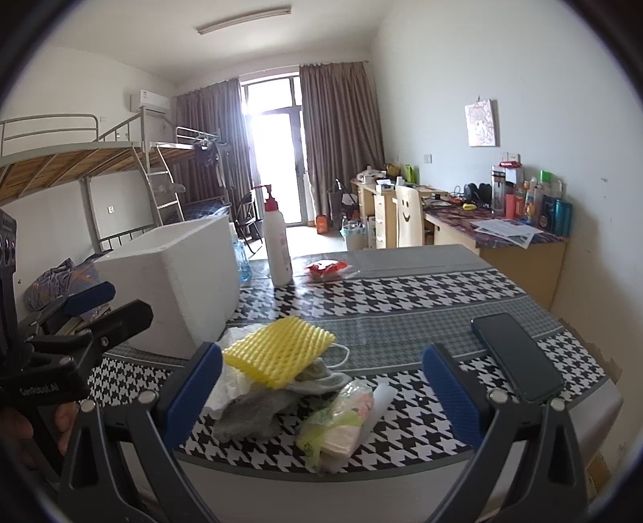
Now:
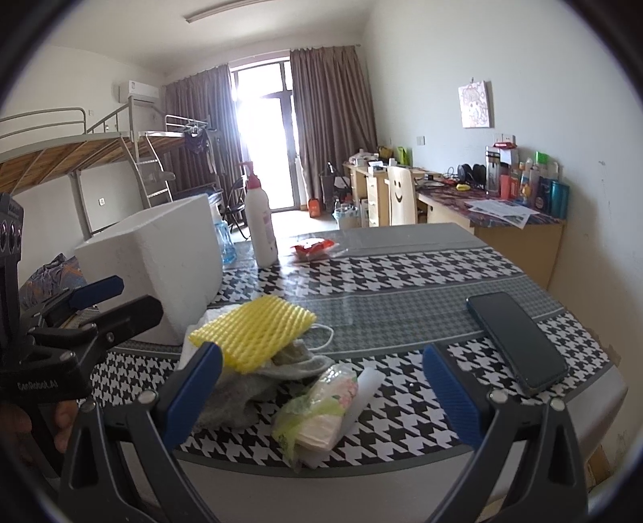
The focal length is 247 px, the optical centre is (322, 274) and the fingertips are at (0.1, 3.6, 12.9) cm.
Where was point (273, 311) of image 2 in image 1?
[296, 331]
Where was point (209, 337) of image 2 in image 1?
[240, 356]
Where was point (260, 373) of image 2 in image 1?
[288, 389]
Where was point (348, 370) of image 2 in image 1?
[364, 385]
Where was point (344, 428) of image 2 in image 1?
[362, 437]
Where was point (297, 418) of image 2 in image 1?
[321, 429]
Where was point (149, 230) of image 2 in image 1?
[175, 251]
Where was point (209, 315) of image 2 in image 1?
[234, 334]
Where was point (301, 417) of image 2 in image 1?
[324, 428]
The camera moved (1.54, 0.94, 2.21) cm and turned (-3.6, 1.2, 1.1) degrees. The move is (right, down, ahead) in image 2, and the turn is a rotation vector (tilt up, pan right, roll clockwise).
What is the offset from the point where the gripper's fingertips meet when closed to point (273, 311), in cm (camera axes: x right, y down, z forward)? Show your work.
Same point in image 1: (296, 331)
Lens distortion: small
Without the rotation = (296, 331) rotated by (3.6, -1.2, -1.1) degrees = (292, 316)
Parallax in x = 292 - 273 = 19 px
Pixels from centre = 292 - 322 = -30 px
Depth = (focal length × move right - pixels from centre × move ahead) / parallax = (247 × 1.54 - (-30) × 2.21) / 19 = (380.38 - (-66.3)) / 19 = 446.68 / 19 = 23.5 cm
Right of the camera = (x - centre x) × depth / focal length = (273 - 322) × 23.5 / 247 = -4.7 cm
Down from the camera = (y - centre y) × depth / focal length = (311 - 274) × 23.5 / 247 = 3.5 cm
From the fingertips = (right, down, depth) - fingertips = (-4.7, 3.5, 23.5) - (0.1, 3.6, 12.9) = (-4.8, -0.1, 10.6) cm
Between the fingers? no
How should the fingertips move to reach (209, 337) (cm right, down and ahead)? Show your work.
Same point in image 1: (240, 356)
Lens distortion: too large to triangulate
Depth by eye ≈ 16.9 cm
Right of the camera ≈ -8.6 cm
Down from the camera ≈ 4.8 cm
From the fingertips = (right, down, depth) - fingertips = (-8.6, 4.8, 16.9) - (0.1, 3.6, 12.9) = (-8.7, 1.2, 4.0) cm
Between the fingers? no
